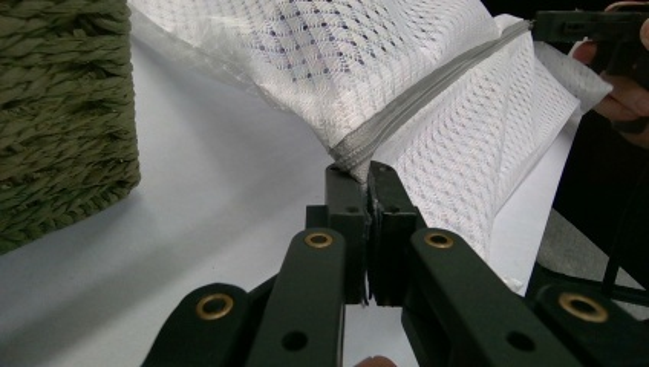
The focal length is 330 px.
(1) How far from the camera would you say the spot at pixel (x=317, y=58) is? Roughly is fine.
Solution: ~118 millimeters
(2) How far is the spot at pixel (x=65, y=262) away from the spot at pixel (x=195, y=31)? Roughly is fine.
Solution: ~101 millimeters
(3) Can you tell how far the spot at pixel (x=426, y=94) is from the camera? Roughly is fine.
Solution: ~160 millimeters
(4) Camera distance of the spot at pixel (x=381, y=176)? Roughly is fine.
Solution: ~103 millimeters
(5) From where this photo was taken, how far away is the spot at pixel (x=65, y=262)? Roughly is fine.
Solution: ~106 millimeters
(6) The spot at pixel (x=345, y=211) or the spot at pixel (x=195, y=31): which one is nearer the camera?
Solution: The spot at pixel (x=345, y=211)
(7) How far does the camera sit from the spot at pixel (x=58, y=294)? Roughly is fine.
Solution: ~101 millimeters
